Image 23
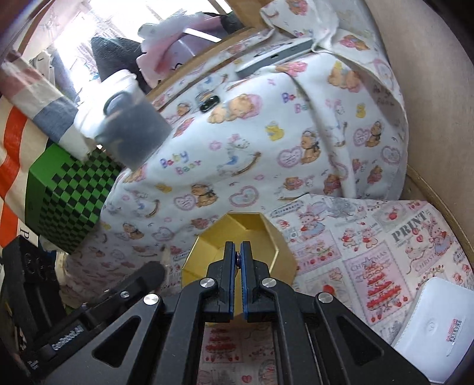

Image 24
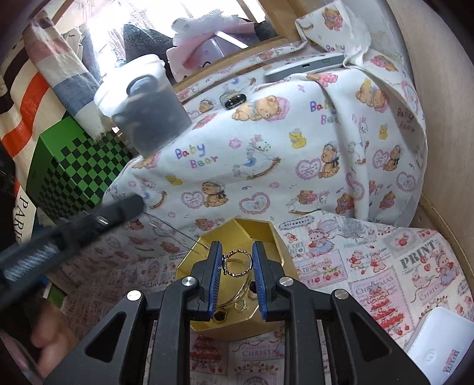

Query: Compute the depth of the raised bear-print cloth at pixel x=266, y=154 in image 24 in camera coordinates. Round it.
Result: about 6 in
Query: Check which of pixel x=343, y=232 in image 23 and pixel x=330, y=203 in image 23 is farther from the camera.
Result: pixel x=330, y=203 in image 23
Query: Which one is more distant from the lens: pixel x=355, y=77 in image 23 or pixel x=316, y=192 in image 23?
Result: pixel x=316, y=192 in image 23
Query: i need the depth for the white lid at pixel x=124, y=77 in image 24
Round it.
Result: about 5 in
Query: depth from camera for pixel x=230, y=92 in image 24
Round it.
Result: about 8 in
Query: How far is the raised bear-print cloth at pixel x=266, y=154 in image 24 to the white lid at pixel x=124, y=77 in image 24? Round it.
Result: about 7 in
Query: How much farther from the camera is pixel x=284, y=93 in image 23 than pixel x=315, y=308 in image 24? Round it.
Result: 3 in
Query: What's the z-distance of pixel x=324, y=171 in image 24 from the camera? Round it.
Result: about 7 in
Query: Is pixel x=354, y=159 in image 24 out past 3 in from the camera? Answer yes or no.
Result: yes
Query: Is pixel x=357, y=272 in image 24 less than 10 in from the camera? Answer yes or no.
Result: yes
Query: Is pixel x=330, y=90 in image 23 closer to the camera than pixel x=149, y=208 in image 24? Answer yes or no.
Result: yes
